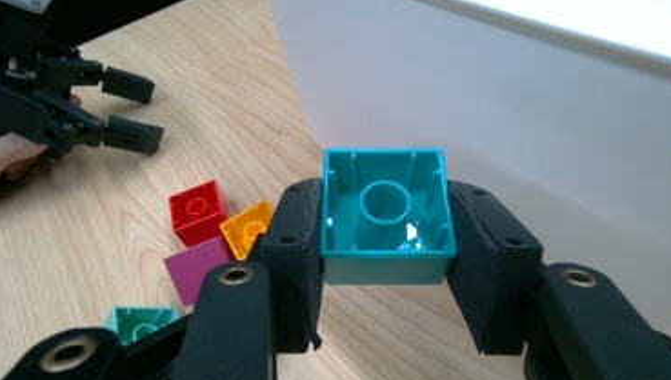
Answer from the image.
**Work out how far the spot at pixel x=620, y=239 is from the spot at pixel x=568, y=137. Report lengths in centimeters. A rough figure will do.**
4 cm

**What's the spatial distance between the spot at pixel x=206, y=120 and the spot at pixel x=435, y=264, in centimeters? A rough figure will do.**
30 cm

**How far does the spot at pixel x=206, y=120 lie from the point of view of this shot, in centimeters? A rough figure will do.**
35 cm

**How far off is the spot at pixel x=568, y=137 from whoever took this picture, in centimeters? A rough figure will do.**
11 cm

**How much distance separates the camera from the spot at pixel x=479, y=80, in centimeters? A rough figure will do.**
12 cm

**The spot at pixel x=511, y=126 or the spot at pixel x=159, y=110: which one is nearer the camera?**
the spot at pixel x=511, y=126

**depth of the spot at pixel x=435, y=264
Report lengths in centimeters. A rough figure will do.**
9 cm

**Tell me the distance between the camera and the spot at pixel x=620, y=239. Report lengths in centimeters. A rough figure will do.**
11 cm

